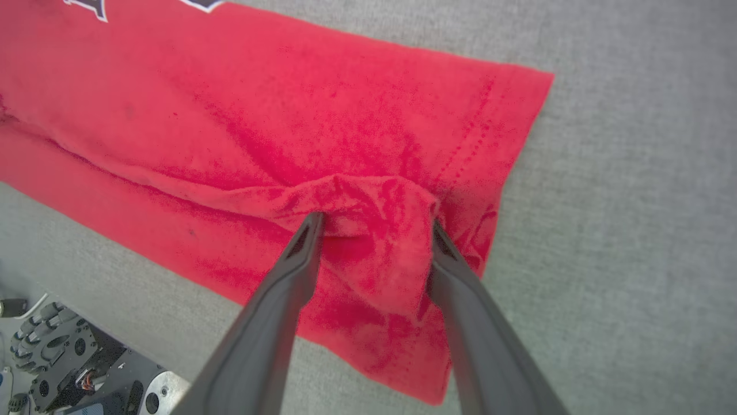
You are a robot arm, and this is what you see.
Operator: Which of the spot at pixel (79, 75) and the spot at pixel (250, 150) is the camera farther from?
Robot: spot at pixel (79, 75)
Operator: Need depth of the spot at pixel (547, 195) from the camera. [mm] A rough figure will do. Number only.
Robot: 101
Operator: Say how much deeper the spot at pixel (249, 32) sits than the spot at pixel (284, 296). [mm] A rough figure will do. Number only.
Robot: 60
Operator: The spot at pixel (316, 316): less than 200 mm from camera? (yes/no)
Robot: yes
